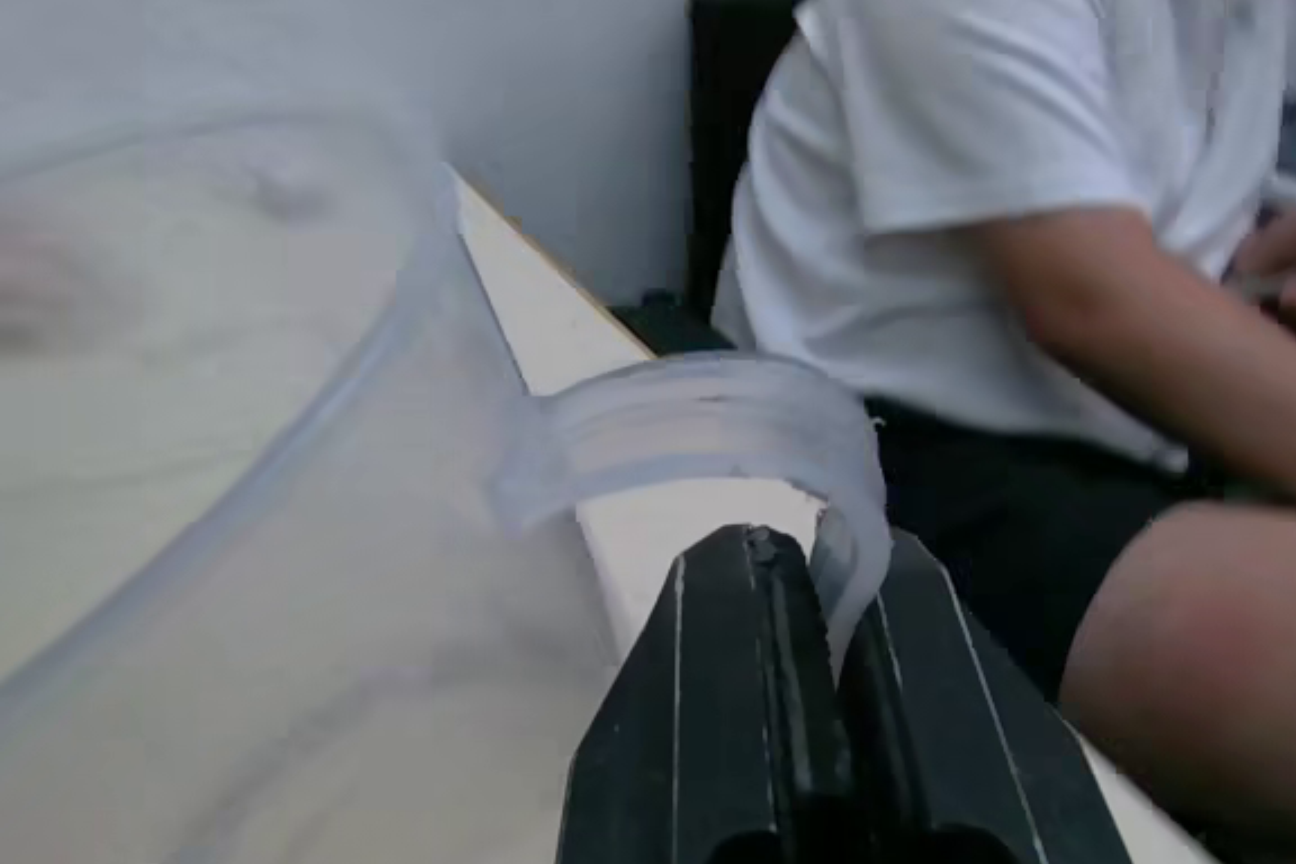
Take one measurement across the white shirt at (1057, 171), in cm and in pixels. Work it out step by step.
True size ~ 39.3 cm
Endpoints: (760, 112), (1254, 211)
Apparent size = sqrt((1254 - 760)**2 + (211 - 112)**2) = 504 px
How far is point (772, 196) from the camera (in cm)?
68.6
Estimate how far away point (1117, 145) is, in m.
0.531
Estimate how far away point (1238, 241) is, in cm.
68.3
